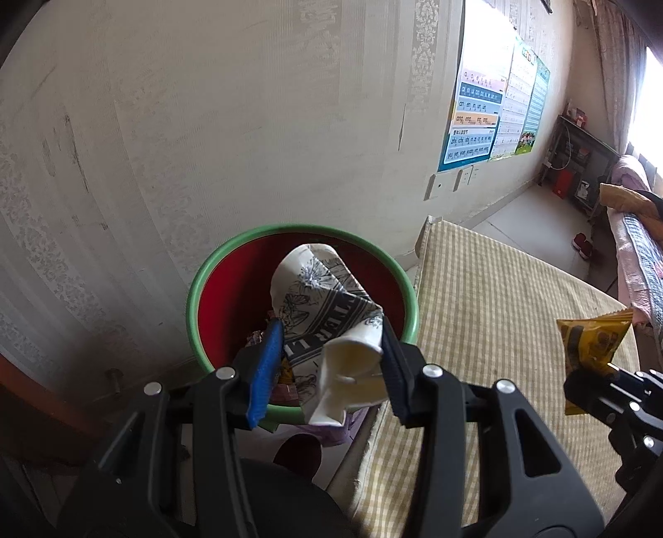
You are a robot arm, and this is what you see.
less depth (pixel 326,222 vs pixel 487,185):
pixel 326,222
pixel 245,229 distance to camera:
44.4 centimeters
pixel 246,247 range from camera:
32.1 centimeters
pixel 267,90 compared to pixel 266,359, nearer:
pixel 266,359
